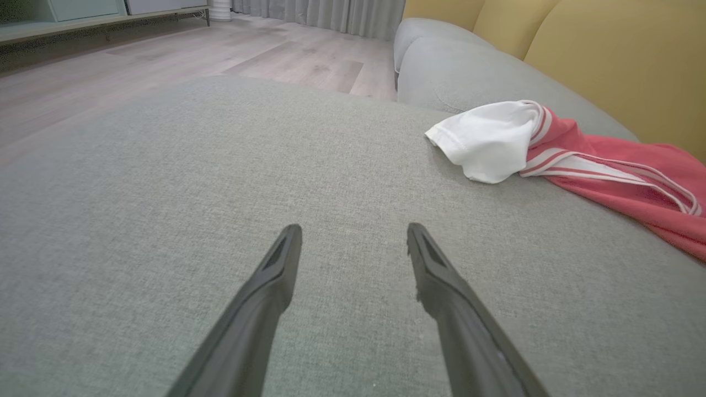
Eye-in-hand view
Estimate the distance from the camera to the spot at pixel (x=81, y=166).
The depth is 206 mm.

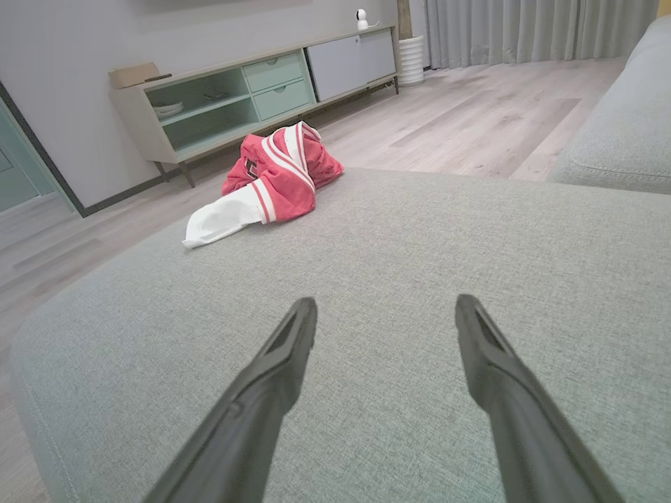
Estimate the distance from the camera to the garment at (x=268, y=181).
The depth is 408 mm.

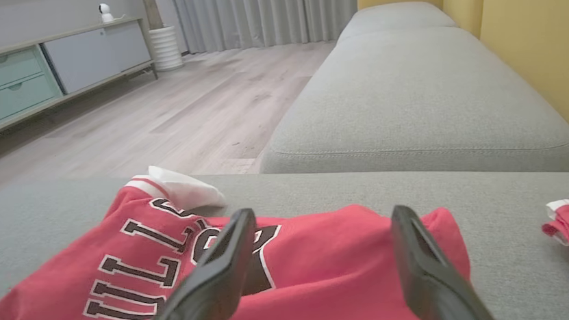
Estimate the distance from the camera to the low cabinet at (x=2, y=82).
The depth is 1917 mm.

